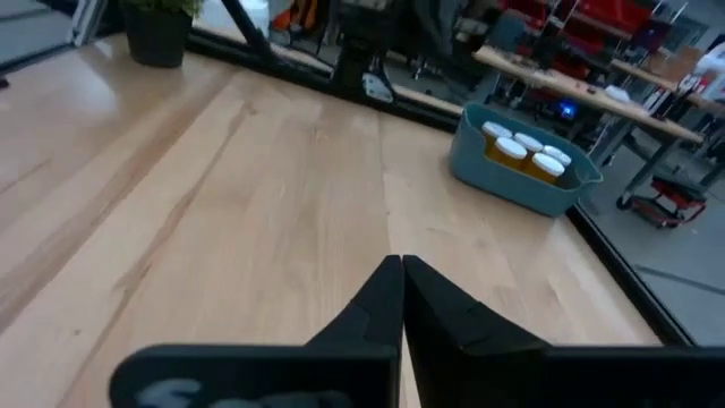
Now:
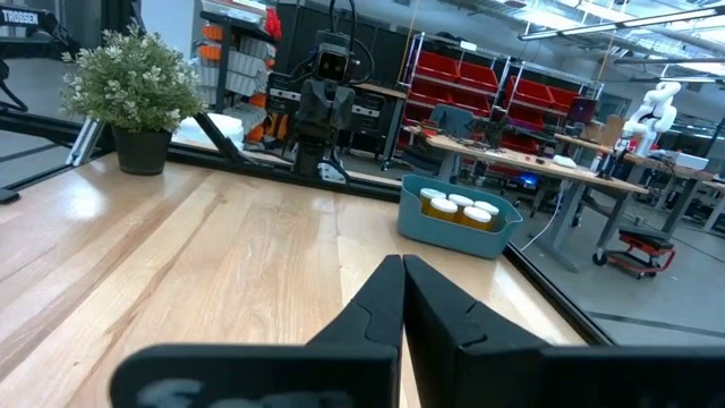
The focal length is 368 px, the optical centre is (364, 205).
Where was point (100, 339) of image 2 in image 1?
[108, 297]
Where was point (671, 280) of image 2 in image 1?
[690, 233]
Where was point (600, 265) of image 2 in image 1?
[623, 210]
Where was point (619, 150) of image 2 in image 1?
[683, 88]
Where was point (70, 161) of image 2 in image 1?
[71, 39]
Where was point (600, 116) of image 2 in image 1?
[671, 44]
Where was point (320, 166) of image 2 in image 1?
[364, 77]
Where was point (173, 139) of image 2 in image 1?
[194, 24]
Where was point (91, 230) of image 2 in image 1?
[96, 139]
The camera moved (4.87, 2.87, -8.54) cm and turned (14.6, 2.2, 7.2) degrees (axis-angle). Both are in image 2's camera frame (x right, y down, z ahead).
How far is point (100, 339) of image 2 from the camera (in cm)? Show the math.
Same point in image 1: (108, 297)
Lens distortion: small
Without the rotation = (108, 297) rotated by (-14.6, -2.2, -7.2) degrees = (76, 450)
Disparity in y = 450 - 339 = 111 px
Pixels from centre = 450 - 205 = 245 px
Depth = (focal length · move down - pixels from centre · move ahead) / disparity = (368 · 2.87 - 245 · (-8.54)) / 111 = (1056.16 - (-2092.3)) / 111 = 3148.46 / 111 = 28.4 cm
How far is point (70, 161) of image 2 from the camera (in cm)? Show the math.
Same point in image 1: (71, 39)
Lens distortion: small
Without the rotation = (71, 39) rotated by (-14.6, -2.2, -7.2) degrees = (55, 175)
Disparity in x = 55 - 70 = -15 px
Pixels from centre = 55 - 364 = -309 px
Depth = (focal length · move right - pixels from centre · move ahead) / disparity = (368 · 4.87 - (-309) · (-8.54)) / (-15) = (1792.16 - 2638.86) / (-15) = -846.7 / (-15) = 56.4 cm
